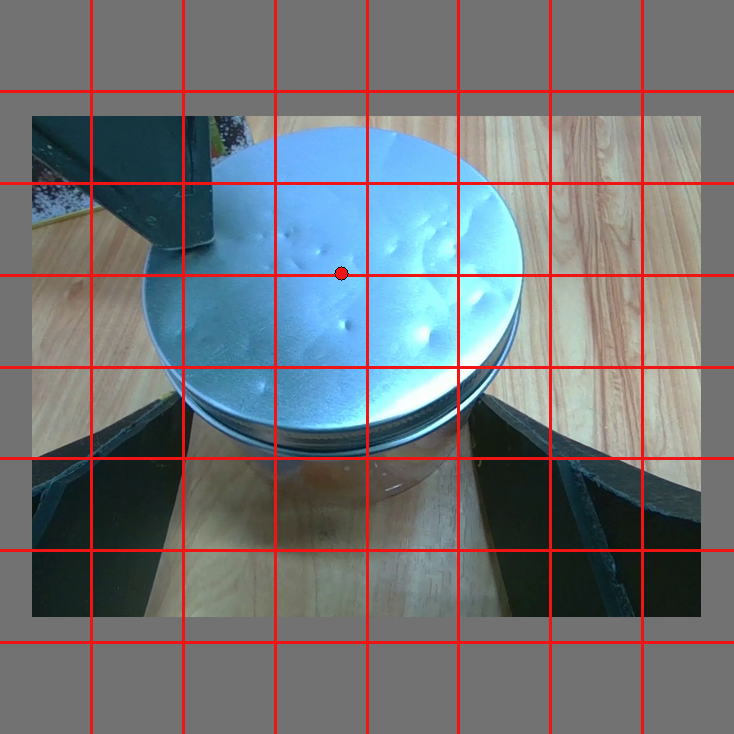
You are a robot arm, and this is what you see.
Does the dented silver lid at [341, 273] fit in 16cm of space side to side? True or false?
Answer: true
